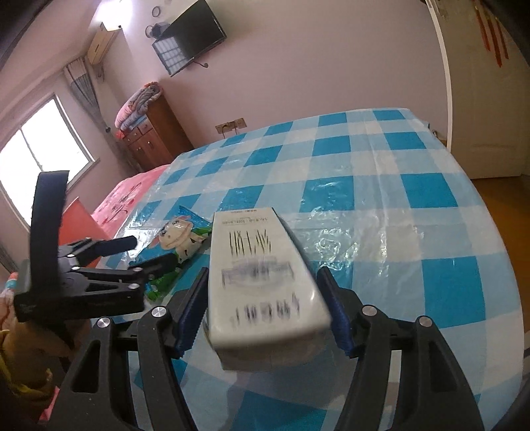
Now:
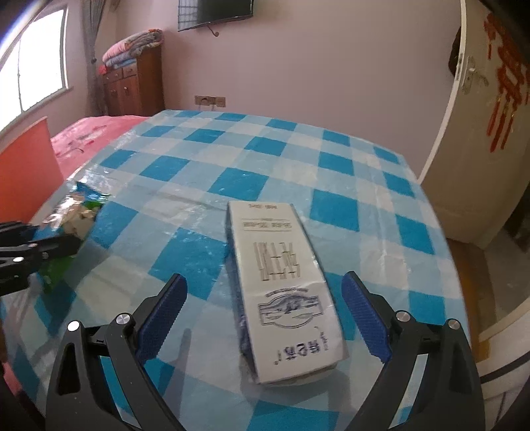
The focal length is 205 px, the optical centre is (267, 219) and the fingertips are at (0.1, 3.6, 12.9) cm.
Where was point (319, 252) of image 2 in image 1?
[308, 243]
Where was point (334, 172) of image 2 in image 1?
[328, 156]
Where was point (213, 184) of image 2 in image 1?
[218, 208]
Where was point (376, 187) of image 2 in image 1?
[375, 154]
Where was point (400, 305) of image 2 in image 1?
[408, 280]
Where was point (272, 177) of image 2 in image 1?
[266, 184]
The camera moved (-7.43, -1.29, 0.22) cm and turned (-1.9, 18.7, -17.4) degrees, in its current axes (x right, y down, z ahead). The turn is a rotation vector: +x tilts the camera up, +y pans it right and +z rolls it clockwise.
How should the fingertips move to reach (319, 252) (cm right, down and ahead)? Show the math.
In image 1: (308, 243)
Lens distortion: small
Without the rotation = (308, 243) rotated by (1.9, -18.7, 17.4) degrees = (233, 237)
Parallax in x = 233 − 319 = -86 px
Pixels from centre = 233 − 267 = -34 px
Depth = (focal length × move right − pixels from centre × move ahead) / parallax = (205 × (-7.43) − (-34) × 0.22) / (-86) = (-1523.15 − (-7.48)) / (-86) = -1515.67 / (-86) = 17.6 cm
Right of the camera ≈ 4.7 cm
Down from the camera ≈ 2.9 cm
Offset = (right, down, depth) − fingertips = (4.7, 2.9, 17.6) − (0.1, 3.6, 12.9) = (4.6, -0.7, 4.7) cm
Between the fingers? no
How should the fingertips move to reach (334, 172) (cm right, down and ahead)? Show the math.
In image 1: (328, 156)
Lens distortion: small
Without the rotation = (328, 156) rotated by (1.9, -18.7, 17.4) degrees = (277, 163)
Parallax in x = 277 − 334 = -57 px
Pixels from centre = 277 − 267 = 10 px
Depth = (focal length × move right − pixels from centre × move ahead) / parallax = (205 × (-7.43) − 10 × 0.22) / (-57) = (-1523.15 − 2.2) / (-57) = -1525.35 / (-57) = 26.8 cm
Right of the camera ≈ 9.3 cm
Down from the camera ≈ -6.5 cm
Offset = (right, down, depth) − fingertips = (9.3, -6.5, 26.8) − (0.1, 3.6, 12.9) = (9.2, -10.1, 13.9) cm
Between the fingers? no
